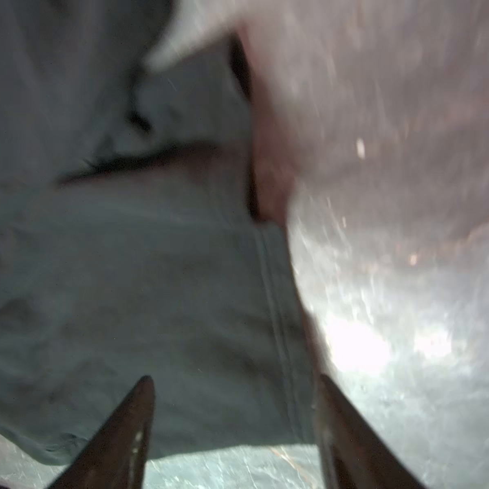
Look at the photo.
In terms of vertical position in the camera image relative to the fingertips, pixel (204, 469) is further down.
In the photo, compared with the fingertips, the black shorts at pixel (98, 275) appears higher.
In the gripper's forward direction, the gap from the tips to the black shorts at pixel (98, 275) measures 5.0 in.
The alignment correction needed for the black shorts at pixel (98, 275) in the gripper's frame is 4.2 in left and 1.6 in down.
